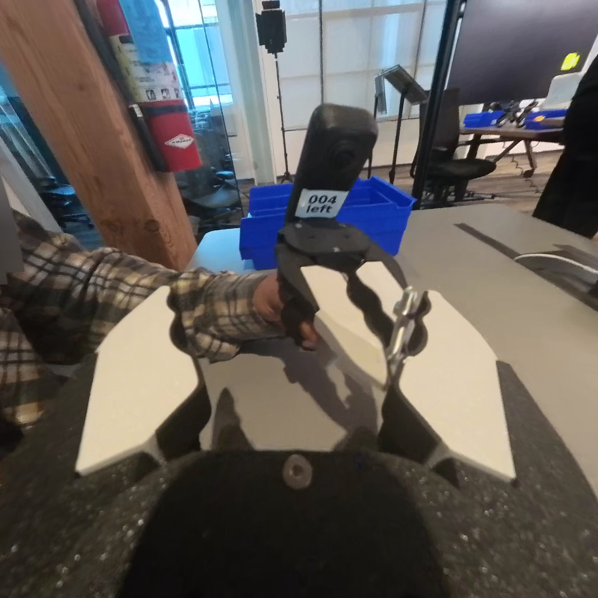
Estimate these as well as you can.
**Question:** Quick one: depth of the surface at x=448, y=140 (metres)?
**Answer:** 2.205 metres.

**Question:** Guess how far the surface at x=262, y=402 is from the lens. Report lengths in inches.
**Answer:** 9.8 inches.

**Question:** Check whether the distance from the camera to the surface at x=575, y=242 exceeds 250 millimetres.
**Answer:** Yes.

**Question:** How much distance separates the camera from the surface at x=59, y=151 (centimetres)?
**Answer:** 53.8 centimetres.

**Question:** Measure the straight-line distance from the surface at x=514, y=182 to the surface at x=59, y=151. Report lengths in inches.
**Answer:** 184.4 inches.

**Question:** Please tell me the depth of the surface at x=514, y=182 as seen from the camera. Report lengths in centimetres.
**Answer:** 342.7 centimetres.

